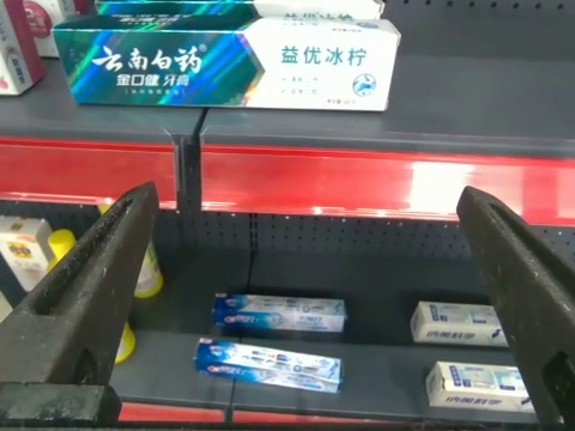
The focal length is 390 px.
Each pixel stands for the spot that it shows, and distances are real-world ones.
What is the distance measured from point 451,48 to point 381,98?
0.526ft

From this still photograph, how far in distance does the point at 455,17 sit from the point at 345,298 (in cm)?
43.3

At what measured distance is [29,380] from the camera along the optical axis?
6.5cm

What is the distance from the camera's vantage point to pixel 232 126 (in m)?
0.25

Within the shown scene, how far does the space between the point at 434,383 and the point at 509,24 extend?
0.45 metres

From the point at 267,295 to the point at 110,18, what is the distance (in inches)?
19.07

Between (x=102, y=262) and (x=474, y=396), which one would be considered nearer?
(x=102, y=262)

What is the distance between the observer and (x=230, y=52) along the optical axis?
244 millimetres

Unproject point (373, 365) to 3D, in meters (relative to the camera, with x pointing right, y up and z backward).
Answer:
(0.127, -0.223, -0.572)

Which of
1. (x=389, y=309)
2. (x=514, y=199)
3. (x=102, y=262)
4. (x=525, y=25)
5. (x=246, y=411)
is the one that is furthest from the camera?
(x=389, y=309)

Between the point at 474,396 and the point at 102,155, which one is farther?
the point at 474,396

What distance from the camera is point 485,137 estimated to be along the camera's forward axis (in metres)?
0.24

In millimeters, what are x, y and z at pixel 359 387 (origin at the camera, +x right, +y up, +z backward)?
(103, -244, -546)

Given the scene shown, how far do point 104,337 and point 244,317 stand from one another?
1.698ft

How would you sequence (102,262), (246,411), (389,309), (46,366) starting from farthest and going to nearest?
(389,309) > (246,411) > (102,262) > (46,366)

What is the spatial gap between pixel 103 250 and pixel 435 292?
2.188ft

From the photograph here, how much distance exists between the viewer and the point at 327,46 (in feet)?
0.78

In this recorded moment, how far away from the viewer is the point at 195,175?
25.2 cm

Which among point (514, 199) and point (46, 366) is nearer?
point (46, 366)

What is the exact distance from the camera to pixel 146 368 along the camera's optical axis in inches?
21.17

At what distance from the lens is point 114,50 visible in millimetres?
251

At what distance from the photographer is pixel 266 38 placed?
0.24 metres

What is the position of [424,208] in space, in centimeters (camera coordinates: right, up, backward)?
(8.6, 0.4, -24.5)
